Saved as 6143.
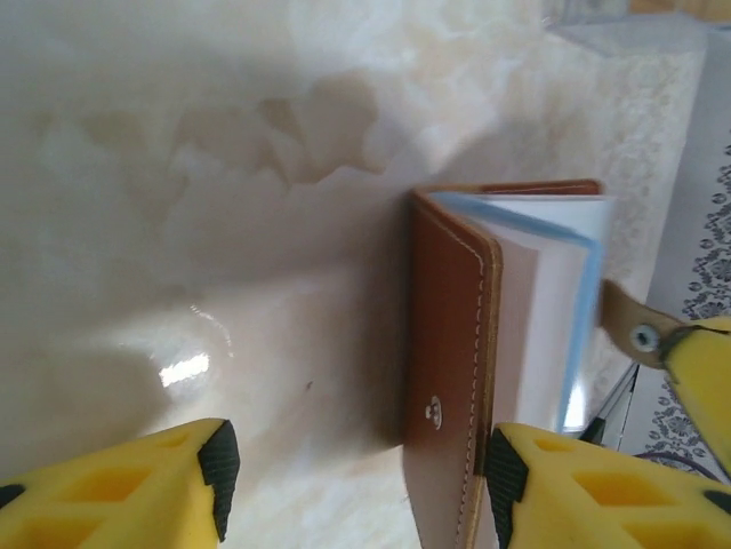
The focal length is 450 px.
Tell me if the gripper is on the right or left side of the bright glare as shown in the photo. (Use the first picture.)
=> Right
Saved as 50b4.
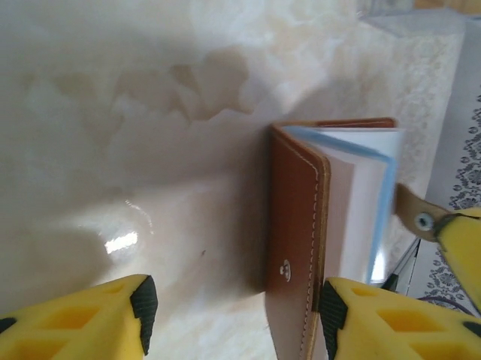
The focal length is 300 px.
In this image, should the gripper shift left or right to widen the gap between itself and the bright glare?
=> Right
